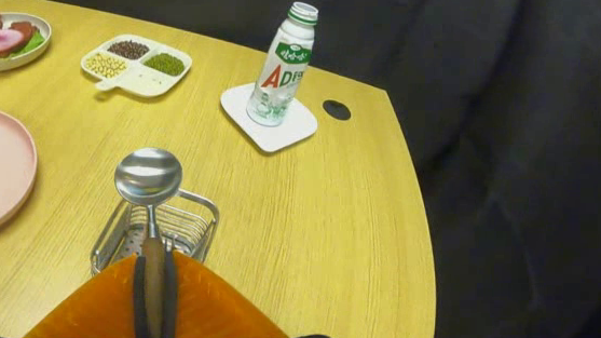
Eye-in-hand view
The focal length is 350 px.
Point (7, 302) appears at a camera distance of twenty-one centimetres.
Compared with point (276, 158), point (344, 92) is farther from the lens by twenty-one centimetres.
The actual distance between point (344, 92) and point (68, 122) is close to fifty-one centimetres.
